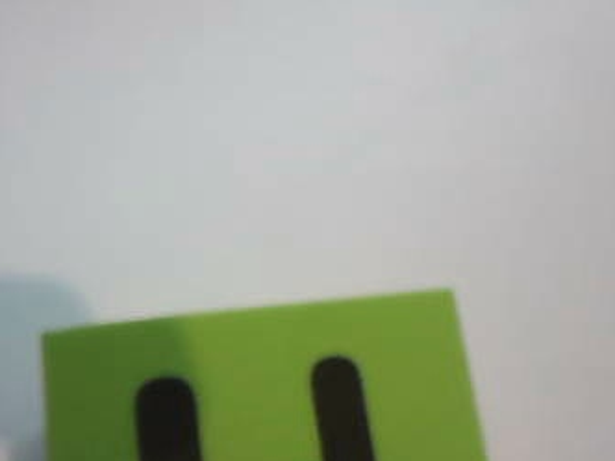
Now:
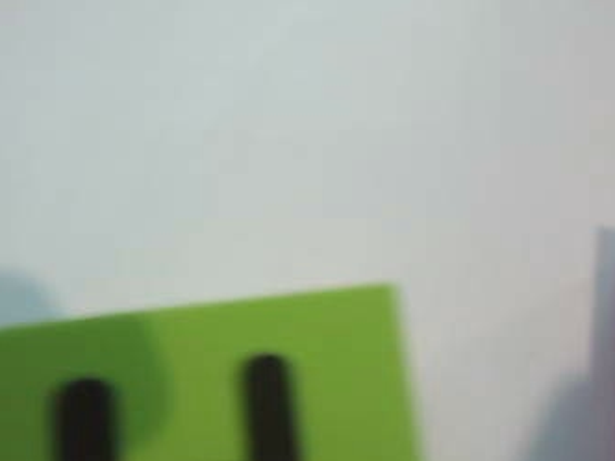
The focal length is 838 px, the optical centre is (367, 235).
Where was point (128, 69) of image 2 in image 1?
[546, 181]
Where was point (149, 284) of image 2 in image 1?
[566, 385]
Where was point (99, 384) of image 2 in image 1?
moved
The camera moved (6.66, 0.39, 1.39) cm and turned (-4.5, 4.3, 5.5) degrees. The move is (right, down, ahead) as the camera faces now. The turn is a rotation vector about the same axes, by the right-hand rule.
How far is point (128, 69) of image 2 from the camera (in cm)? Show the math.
In image 1: (546, 181)
Lens distortion: small
Corrected for the turn = (546, 181) rotated by (4.5, -4.3, -5.5) degrees = (473, 102)
Shift in x = 473 − 128 = 345 px
Pixels from centre = 473 − 367 = 106 px
Depth = (focal length × move right − pixels from centre × move ahead) / shift = (838 × 6.66 − 106 × 1.39) / 345 = (5581.08 − 147.34) / 345 = 5433.74 / 345 = 15.7 cm
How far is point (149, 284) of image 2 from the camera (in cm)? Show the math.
In image 1: (566, 385)
Lens distortion: small
Corrected for the turn = (566, 385) rotated by (4.5, -4.3, -5.5) degrees = (509, 300)
Shift in x = 509 − 149 = 360 px
Pixels from centre = 509 − 367 = 142 px
Depth = (focal length × move right − pixels from centre × move ahead) / shift = (838 × 6.66 − 142 × 1.39) / 360 = (5581.08 − 197.38) / 360 = 5383.7 / 360 = 15.0 cm
